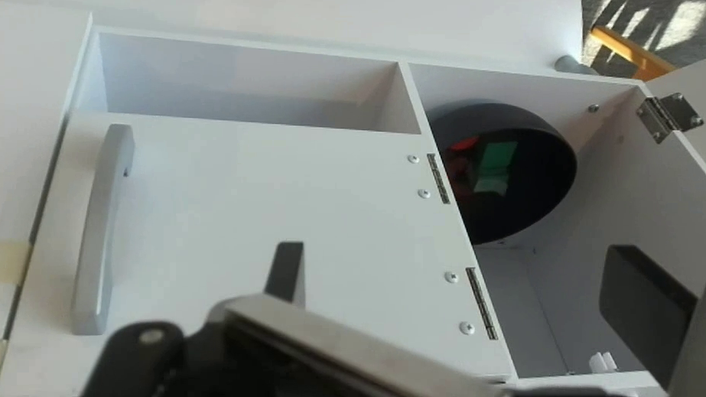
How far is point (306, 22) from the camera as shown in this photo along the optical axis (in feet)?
1.66

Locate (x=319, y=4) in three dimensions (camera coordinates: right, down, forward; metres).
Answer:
(-0.030, -0.172, 0.494)

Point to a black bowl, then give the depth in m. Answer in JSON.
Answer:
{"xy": [516, 167], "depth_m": 0.546}

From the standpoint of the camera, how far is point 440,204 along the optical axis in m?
0.36

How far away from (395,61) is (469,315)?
0.798 ft

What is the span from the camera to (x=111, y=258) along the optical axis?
284 mm

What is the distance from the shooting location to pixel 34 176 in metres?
0.31

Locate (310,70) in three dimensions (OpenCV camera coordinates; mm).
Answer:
(-36, -107, 465)

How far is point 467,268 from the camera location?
33.2cm

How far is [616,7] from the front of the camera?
1.42m

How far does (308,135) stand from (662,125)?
1.108ft

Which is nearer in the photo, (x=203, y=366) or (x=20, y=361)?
(x=203, y=366)

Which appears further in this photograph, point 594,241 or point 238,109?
point 594,241

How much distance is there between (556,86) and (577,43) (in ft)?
0.29

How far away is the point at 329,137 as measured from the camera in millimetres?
378

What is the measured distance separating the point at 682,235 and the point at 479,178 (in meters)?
0.18

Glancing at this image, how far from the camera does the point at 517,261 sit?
0.67 m

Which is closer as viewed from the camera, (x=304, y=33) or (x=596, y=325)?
(x=304, y=33)
